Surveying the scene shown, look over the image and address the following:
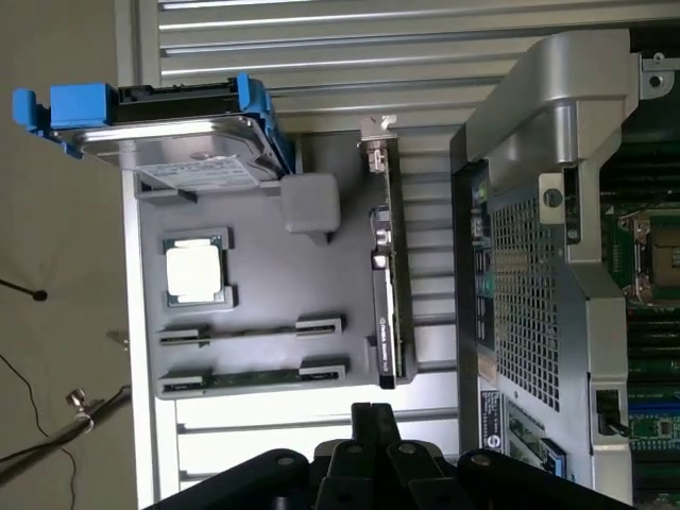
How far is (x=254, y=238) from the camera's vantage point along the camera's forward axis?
34.4 centimetres

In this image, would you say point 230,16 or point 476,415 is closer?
point 476,415

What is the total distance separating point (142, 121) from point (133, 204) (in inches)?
6.82

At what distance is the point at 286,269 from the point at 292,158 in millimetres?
89

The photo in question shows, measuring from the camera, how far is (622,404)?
18.0 centimetres

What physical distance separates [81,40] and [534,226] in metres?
1.464

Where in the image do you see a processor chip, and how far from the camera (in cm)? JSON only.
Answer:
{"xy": [196, 268], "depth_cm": 33.0}

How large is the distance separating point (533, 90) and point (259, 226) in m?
0.223

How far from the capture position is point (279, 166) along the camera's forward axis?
288 mm

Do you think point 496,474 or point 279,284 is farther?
point 279,284

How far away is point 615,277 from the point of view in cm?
32.9

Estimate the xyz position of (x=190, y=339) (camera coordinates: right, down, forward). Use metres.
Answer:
(-0.115, 0.062, 0.323)

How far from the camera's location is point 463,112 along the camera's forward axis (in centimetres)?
34.6

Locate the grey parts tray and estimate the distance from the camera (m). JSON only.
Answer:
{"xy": [148, 262], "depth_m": 0.345}

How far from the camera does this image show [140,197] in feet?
1.009

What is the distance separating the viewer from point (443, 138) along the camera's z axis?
0.346 m

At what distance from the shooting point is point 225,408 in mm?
347

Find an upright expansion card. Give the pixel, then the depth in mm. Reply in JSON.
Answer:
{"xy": [384, 298], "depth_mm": 267}

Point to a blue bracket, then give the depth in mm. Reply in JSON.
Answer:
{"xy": [83, 106], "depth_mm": 193}

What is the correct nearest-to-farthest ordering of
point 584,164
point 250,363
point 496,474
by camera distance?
1. point 496,474
2. point 584,164
3. point 250,363

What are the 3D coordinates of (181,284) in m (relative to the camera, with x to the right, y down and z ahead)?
(-0.125, 0.019, 0.330)

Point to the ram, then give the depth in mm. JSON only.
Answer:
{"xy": [252, 375], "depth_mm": 335}
